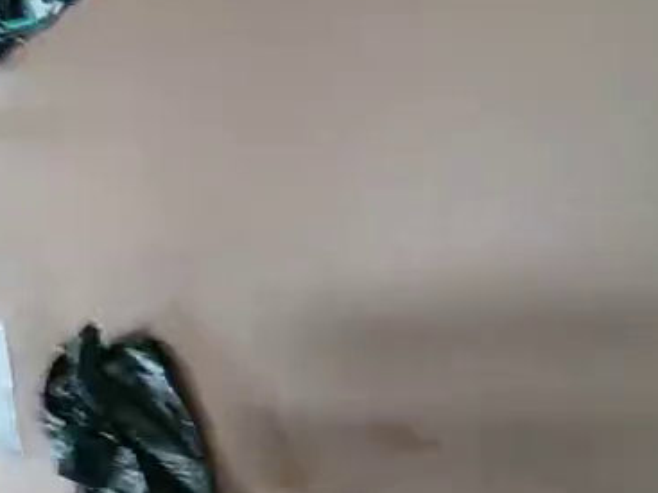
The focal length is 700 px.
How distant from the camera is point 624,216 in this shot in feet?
1.338

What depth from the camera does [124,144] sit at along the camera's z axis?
2.591 feet

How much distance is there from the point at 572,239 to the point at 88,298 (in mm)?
637

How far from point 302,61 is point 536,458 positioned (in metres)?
0.355

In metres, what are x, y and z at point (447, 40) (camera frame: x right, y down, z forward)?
(0.078, -0.137, 0.486)

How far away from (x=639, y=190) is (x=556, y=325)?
92mm

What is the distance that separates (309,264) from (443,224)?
0.137 meters

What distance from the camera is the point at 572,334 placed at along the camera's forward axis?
0.430 metres

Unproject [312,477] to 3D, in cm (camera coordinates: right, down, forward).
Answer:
(-1.4, 20.3, 59.4)

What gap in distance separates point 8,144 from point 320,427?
71.8 cm

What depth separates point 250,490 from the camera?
25.81 inches

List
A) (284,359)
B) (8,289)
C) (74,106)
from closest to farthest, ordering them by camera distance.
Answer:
1. (284,359)
2. (74,106)
3. (8,289)

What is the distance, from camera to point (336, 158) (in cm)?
56.1

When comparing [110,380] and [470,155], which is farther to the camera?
[110,380]

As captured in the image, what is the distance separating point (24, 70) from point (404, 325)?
73.0 centimetres

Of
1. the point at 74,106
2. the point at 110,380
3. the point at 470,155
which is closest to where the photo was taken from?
the point at 470,155

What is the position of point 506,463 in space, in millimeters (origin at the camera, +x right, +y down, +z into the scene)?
(119, 146, 462)

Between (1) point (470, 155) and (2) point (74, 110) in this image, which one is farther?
(2) point (74, 110)

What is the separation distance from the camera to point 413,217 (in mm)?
510

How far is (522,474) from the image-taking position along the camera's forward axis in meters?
0.454

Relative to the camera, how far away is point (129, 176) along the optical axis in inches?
30.86

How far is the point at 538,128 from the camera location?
0.443 meters

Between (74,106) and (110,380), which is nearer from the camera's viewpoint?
(110,380)
